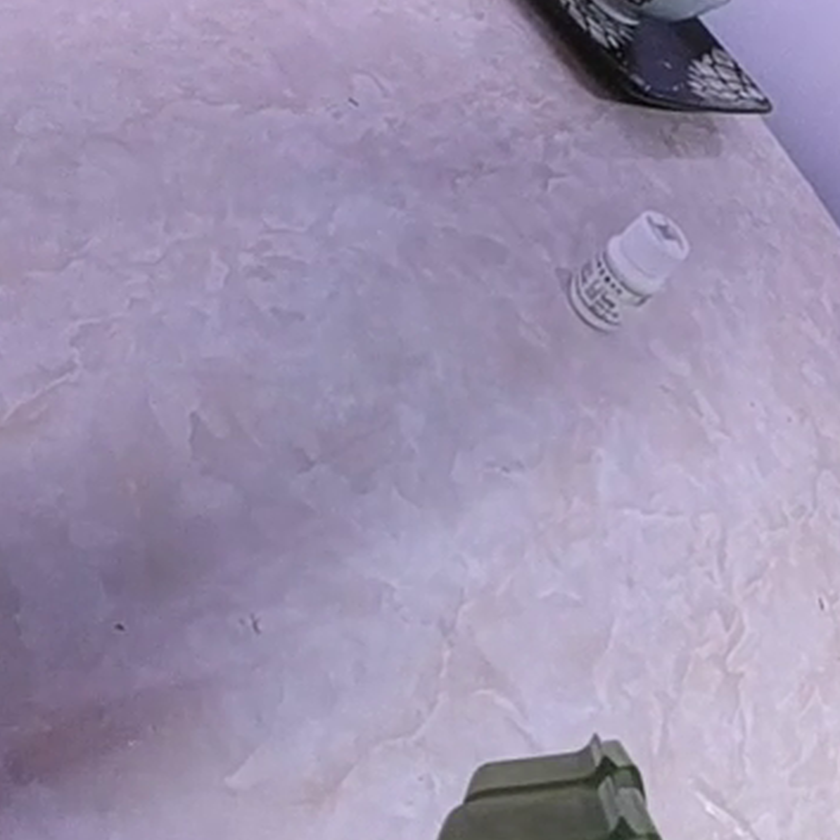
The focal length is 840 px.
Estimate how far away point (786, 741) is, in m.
0.32
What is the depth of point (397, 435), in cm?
26.9
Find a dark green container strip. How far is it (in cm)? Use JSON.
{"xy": [542, 834], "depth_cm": 8.2}
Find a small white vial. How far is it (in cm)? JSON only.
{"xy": [641, 255], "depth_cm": 32.2}
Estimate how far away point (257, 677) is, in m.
0.21
